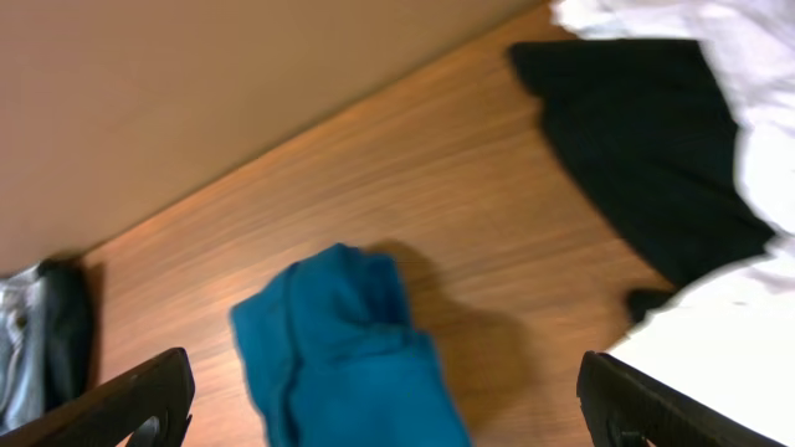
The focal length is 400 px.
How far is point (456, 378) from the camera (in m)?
0.359
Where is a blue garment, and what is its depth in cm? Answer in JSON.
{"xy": [345, 385], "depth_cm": 30.2}
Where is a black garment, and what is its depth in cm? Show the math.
Location: (639, 126)
Endpoints: (600, 41), (705, 273)
Size in pixels = √((705 - 600)² + (273 - 41)²) = 255 px
Physical size ≈ 20.6 cm
Distance from the camera = focal length · physical size / size in pixels = 400 · 20.6 / 255 = 32.3 cm
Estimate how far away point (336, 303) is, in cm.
33.7
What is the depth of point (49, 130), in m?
0.389
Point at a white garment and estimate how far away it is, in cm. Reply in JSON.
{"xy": [711, 345], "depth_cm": 26.6}
